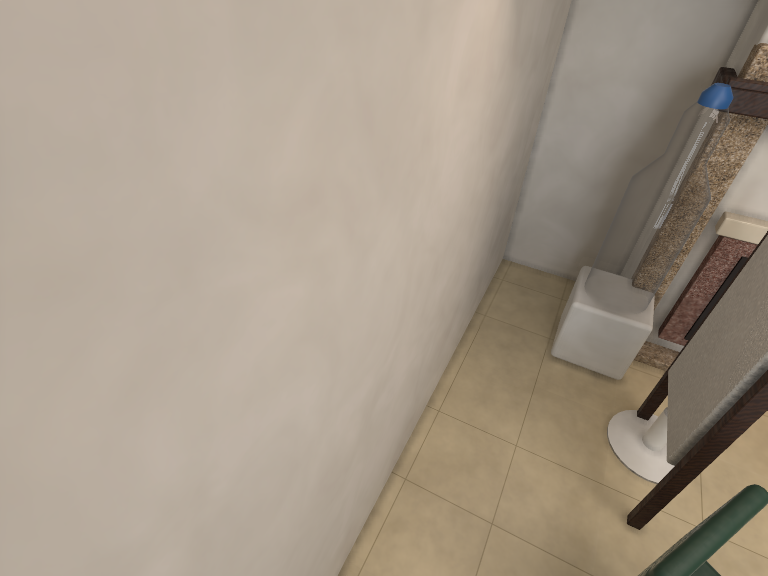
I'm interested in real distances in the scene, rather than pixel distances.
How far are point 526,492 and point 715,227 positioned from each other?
1.705 m

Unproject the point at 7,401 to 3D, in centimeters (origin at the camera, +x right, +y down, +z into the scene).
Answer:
(-33.4, 10.1, 38.7)

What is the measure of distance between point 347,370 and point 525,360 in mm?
1972

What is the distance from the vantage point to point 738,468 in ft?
7.585

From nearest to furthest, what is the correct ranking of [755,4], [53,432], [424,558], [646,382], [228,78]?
1. [53,432]
2. [228,78]
3. [424,558]
4. [755,4]
5. [646,382]

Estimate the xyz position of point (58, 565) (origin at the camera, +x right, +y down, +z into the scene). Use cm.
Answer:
(-37.2, 31.7, 49.8)

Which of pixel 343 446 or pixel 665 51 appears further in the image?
pixel 665 51

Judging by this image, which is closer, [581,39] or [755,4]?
[755,4]

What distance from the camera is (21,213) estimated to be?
0.349m

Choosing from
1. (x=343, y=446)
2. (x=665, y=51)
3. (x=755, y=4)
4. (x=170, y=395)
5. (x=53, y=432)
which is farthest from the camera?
(x=665, y=51)

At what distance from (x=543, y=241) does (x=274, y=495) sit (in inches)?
115.91

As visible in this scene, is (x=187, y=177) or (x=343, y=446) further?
(x=343, y=446)

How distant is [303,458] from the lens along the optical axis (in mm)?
1072

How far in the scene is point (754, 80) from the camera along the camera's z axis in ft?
6.044

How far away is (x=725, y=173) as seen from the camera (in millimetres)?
2121

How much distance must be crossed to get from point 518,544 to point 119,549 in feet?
6.235

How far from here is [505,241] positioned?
341.9 centimetres

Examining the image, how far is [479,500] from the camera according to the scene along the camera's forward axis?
7.017 ft

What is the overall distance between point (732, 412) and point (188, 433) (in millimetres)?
1725

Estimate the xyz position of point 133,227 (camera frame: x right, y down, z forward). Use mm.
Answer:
(-254, -61, 443)

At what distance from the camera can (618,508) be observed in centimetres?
213.3

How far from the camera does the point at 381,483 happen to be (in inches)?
82.26

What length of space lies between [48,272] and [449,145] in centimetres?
112.2
